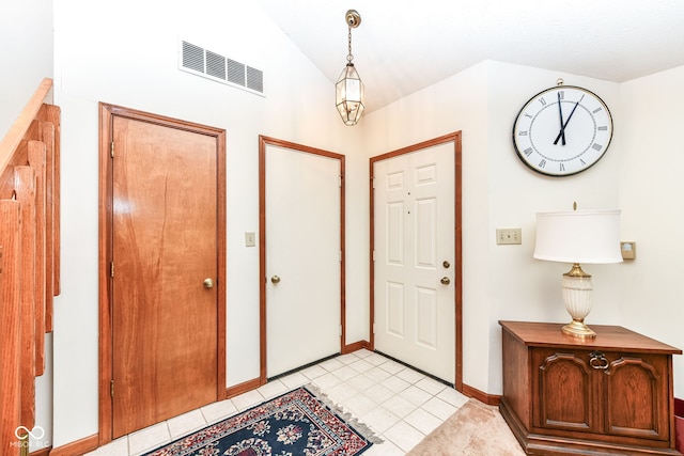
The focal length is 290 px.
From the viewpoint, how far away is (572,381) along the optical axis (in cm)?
162

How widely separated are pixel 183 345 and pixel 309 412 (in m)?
0.95

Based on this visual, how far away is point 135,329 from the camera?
5.75 feet

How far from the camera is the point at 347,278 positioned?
2852mm

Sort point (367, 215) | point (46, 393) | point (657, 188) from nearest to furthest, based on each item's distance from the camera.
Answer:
point (46, 393) < point (657, 188) < point (367, 215)

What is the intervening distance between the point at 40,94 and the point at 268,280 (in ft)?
5.29

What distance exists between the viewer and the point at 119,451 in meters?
1.61

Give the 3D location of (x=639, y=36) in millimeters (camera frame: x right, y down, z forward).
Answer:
(1718, -1104, 1681)

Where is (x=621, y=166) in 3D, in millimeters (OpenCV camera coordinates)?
(1922, -426, 2002)

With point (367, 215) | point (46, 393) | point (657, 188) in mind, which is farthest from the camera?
point (367, 215)

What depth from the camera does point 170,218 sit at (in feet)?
6.13

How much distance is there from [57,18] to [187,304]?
1729mm

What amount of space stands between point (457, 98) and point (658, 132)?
1.27 metres

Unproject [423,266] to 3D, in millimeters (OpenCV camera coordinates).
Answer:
(694, 327, 2473)

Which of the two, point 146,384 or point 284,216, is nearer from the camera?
point 146,384

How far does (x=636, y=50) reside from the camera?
177 cm

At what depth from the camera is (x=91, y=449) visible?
161 centimetres

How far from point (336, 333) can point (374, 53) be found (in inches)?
96.2

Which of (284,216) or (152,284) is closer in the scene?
(152,284)

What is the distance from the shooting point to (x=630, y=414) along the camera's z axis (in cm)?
154

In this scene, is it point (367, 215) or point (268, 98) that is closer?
point (268, 98)

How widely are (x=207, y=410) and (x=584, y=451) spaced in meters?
2.23

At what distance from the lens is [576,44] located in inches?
70.4
